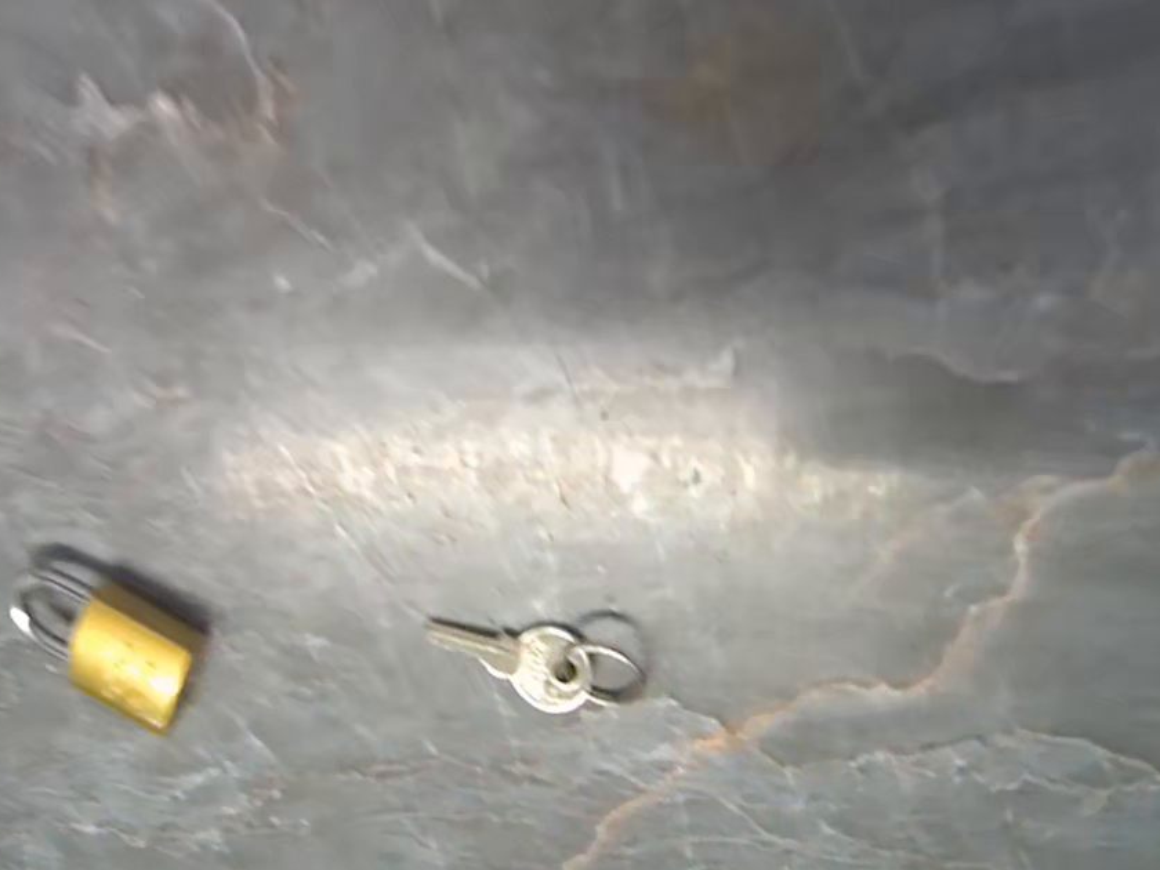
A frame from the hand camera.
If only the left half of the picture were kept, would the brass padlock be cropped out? no
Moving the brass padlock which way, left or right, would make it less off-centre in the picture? right
